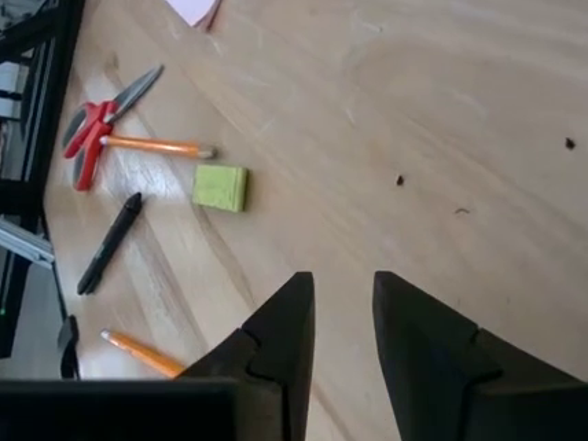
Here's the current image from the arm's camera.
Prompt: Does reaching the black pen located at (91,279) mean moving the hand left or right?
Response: left

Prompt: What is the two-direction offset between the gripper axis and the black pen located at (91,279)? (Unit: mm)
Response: 178 mm to the left and 118 mm down

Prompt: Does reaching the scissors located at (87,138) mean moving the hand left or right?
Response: left

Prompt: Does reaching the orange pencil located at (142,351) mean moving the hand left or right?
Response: left

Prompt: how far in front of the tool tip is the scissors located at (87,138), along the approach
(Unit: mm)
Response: 284 mm

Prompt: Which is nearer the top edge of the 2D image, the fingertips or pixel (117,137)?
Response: pixel (117,137)

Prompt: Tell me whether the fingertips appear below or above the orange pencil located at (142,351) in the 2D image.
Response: above

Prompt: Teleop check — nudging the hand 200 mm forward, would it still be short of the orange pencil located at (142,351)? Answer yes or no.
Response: no

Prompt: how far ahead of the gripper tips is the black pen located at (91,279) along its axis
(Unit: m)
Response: 0.219 m

